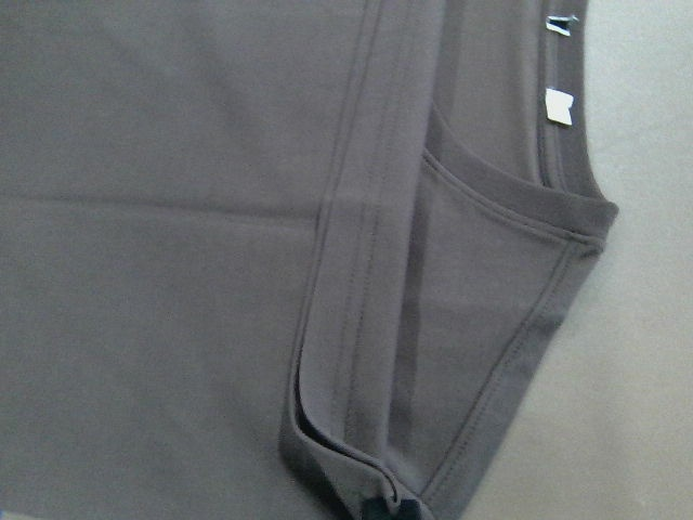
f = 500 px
What is the depth value of the point at (651, 226), in cm?
22.9 centimeters
From the camera's viewpoint, is the point at (470, 377) closer in than the point at (553, 63)? Reply YES or NO.
YES
Distance of the point at (273, 375) relative to the point at (553, 63), in cm?
20.9 centimeters
Find the distance between the point at (162, 416) and the point at (243, 339). Report lengths in cm.
4.1 centimeters
So how far away from us is the point at (162, 416) in this picture, in cm?
19.0 centimeters
What distance is there between the point at (470, 377) and the point at (651, 226), in cm?
11.4 centimeters
Guess how far the point at (243, 339) is from the lens. Report lengths in cm.
20.3 centimeters
Distance of the point at (273, 375) from the lens, in cm?
19.7 centimeters
